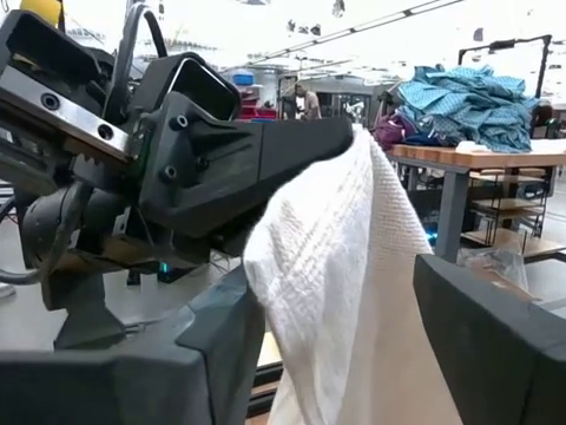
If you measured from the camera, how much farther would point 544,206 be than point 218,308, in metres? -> 2.32 m.
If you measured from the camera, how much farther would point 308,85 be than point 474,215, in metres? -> 3.13 m.
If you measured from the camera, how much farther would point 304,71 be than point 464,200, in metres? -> 4.14 m.
